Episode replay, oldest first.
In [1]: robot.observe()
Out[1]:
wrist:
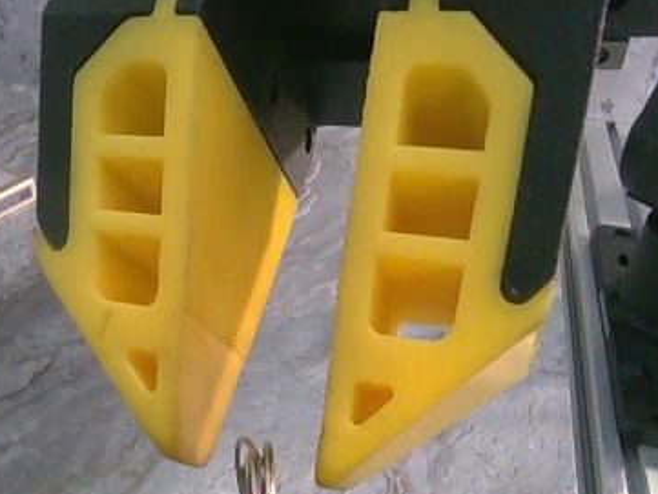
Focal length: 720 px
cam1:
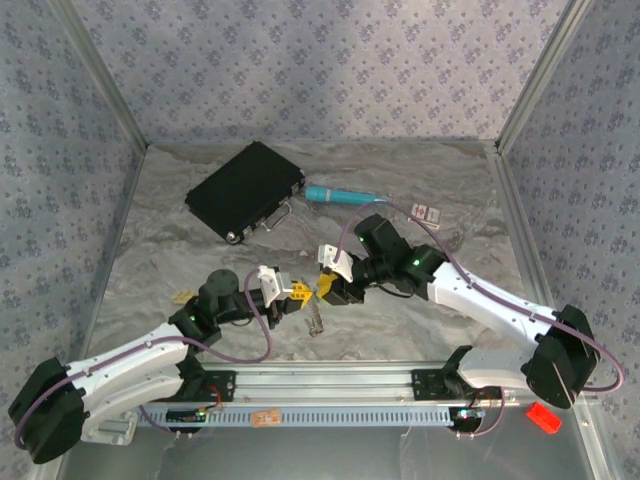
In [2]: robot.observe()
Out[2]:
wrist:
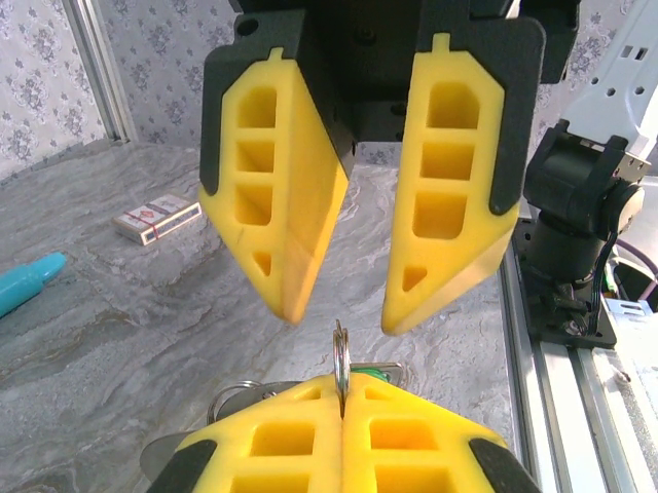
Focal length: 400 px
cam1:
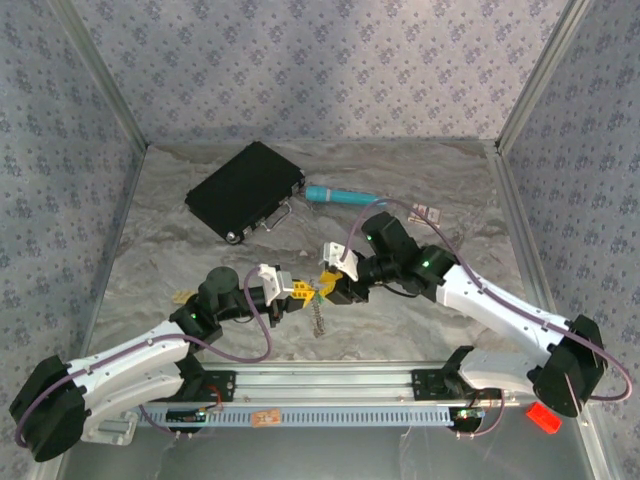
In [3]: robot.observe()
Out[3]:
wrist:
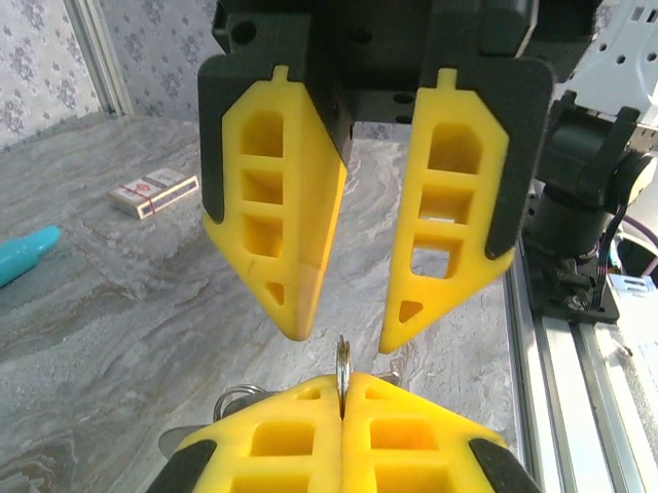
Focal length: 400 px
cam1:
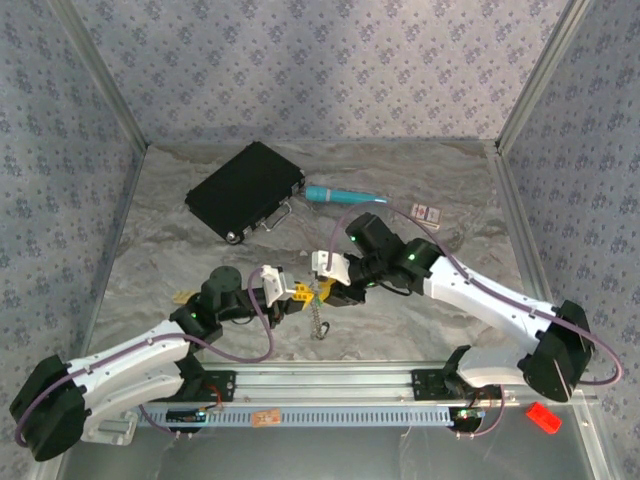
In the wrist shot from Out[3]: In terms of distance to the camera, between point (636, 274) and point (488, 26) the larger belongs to point (636, 274).
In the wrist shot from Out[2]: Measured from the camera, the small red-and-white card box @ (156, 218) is 19 in away.
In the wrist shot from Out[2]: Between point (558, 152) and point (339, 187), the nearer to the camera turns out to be point (339, 187).
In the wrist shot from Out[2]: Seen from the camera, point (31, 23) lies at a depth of 25 in.
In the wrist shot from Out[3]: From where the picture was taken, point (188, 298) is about 14 in away.
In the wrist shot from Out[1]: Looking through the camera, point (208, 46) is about 4 in away.
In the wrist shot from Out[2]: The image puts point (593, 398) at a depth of 12 in.
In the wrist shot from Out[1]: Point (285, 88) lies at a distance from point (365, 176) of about 2 in.
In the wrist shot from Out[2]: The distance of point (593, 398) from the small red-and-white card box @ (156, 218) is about 19 in.
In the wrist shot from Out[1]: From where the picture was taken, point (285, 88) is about 5 in away.
